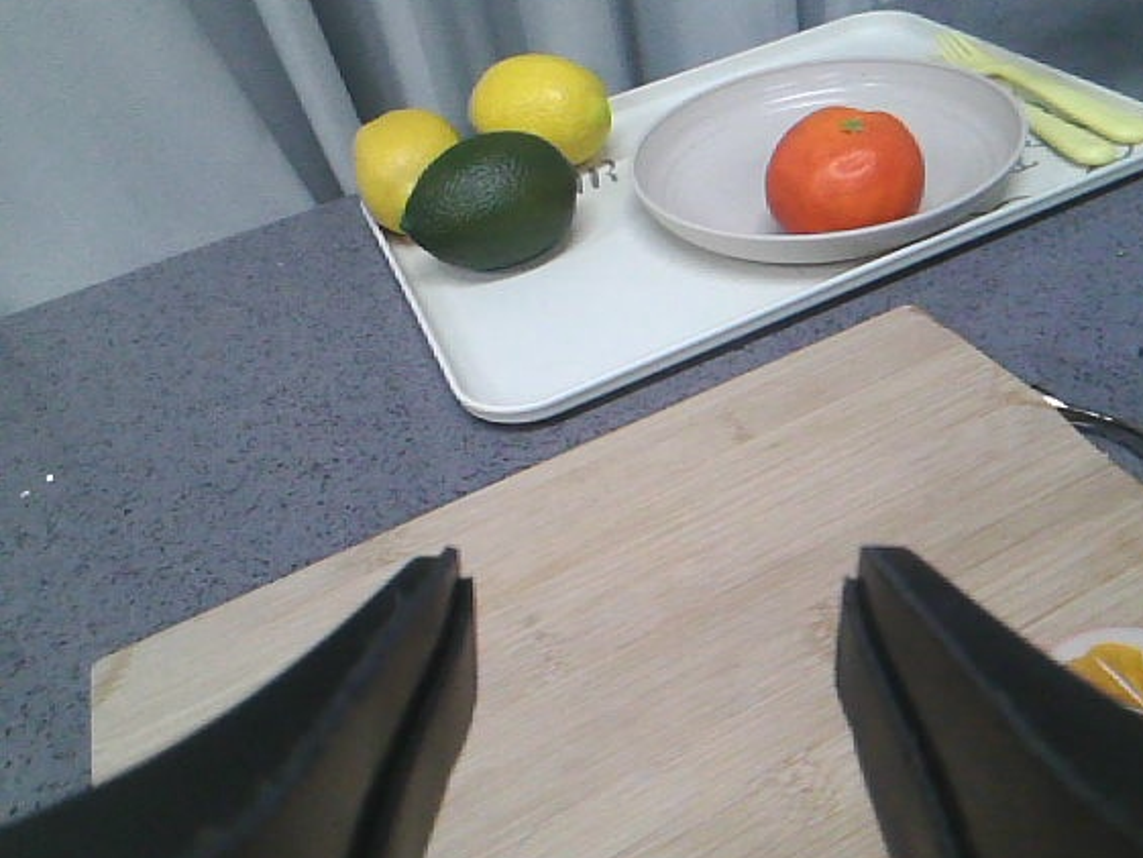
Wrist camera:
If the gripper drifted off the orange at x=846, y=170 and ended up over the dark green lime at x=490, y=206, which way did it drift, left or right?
Left.
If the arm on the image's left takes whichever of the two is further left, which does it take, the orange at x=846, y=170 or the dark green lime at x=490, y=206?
The dark green lime.
